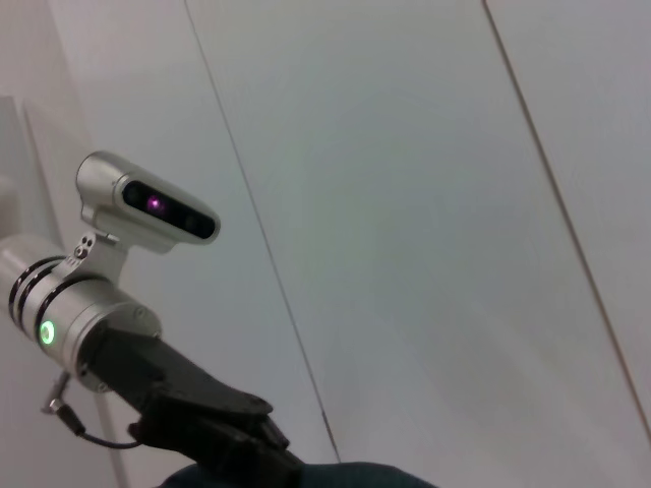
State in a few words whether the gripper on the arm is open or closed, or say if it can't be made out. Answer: Can't be made out
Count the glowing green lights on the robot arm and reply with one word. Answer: One
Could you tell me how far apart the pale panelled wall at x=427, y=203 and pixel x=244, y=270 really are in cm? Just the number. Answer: 26.4
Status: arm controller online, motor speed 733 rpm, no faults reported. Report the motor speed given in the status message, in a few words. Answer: 733 rpm
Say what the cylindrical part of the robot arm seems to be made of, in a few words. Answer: Silver-coloured metal
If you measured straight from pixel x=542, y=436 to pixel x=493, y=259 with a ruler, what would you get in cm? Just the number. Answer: 13.8
